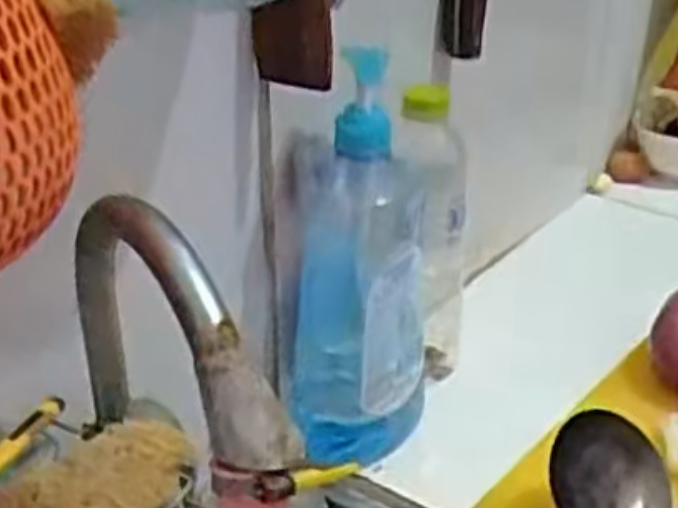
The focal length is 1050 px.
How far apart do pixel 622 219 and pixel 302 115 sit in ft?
1.708

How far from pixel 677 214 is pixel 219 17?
2.120 ft

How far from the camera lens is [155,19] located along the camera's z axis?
0.593 m

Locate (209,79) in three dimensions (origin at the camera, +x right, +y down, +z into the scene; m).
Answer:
(-0.076, -0.103, 0.622)

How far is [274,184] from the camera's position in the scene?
67.9 centimetres

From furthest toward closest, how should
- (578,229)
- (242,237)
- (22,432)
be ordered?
(578,229) > (242,237) > (22,432)

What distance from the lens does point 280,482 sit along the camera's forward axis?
14.68 inches

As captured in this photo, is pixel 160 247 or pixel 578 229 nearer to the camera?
pixel 160 247

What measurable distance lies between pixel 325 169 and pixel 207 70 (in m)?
0.103

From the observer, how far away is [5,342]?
1.773 feet

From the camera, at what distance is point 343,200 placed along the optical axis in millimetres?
687

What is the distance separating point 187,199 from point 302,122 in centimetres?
9.2

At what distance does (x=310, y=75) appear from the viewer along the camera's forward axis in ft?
2.030

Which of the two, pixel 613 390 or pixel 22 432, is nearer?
pixel 22 432

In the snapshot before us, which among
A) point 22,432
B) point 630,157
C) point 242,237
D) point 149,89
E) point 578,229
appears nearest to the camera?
point 22,432

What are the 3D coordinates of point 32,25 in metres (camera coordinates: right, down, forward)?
(-0.116, -0.086, 0.402)

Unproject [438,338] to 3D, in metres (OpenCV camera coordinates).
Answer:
(0.081, 0.069, 0.857)

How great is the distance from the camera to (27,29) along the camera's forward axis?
1.302 ft

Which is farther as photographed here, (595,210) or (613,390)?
(595,210)

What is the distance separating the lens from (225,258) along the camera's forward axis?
2.300ft

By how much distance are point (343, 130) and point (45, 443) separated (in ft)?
0.853

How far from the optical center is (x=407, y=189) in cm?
69.0

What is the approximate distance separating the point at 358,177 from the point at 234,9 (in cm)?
14.1
